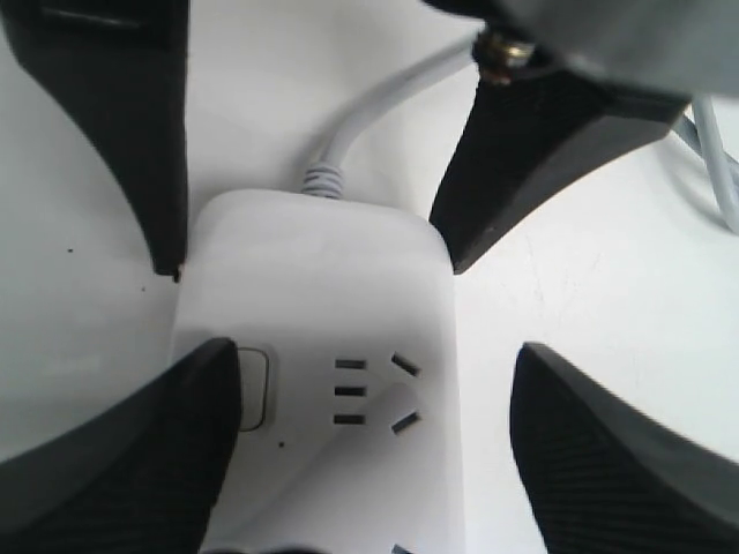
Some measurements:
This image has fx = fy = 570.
**Roughly how far is pixel <340, 65> from the end switch at pixel <256, 387> in the actual scene (mm)? Leave out the unit.**
118

**Give the depth of the end switch at pixel <256, 387> relative to the camera. Measure in mm. Leave out the unit.**
130

**Out of pixel <186, 209> and pixel <340, 65>, which one is the farther away?**
pixel <340, 65>

**What's the distance to pixel <45, 420> from the camera position (mm)? Leave out the unit.**
141

**How far is pixel <363, 209> from where the picture was taken (mm)? Leave out the unit.**
154

**What's the camera depth reading for pixel <566, 169> (mm)? Leave out the unit.**
126

